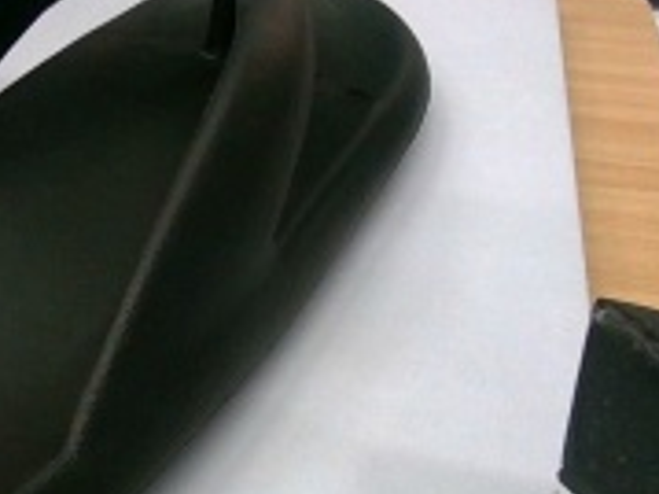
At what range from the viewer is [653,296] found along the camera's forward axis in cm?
23.4

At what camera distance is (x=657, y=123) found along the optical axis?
1.030 ft

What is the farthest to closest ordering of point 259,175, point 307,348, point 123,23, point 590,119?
point 590,119, point 123,23, point 307,348, point 259,175

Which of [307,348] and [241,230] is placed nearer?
[241,230]

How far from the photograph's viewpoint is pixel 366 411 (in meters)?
0.169

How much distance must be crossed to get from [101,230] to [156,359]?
53 millimetres

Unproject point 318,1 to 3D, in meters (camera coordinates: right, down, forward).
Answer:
(-0.005, -0.082, 0.280)

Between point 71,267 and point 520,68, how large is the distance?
0.643 feet

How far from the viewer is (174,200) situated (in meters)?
0.143

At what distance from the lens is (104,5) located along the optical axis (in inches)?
13.10

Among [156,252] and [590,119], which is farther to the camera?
[590,119]

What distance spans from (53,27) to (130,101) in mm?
114

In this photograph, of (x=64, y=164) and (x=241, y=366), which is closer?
(x=241, y=366)

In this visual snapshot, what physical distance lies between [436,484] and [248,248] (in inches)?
2.27

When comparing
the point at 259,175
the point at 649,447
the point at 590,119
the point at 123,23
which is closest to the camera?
the point at 649,447

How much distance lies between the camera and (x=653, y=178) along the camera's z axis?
0.283 meters

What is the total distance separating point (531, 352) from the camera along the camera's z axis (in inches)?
7.43

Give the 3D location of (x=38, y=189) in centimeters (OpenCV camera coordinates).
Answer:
(-7.0, -1.4, 18.5)

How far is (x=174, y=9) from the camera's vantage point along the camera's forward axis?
0.918 ft

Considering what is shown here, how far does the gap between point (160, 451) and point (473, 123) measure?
172mm

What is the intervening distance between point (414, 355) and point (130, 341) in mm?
75

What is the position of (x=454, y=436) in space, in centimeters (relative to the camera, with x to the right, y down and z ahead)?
(2.4, 3.8, 16.6)

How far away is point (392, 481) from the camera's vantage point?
6.10 inches
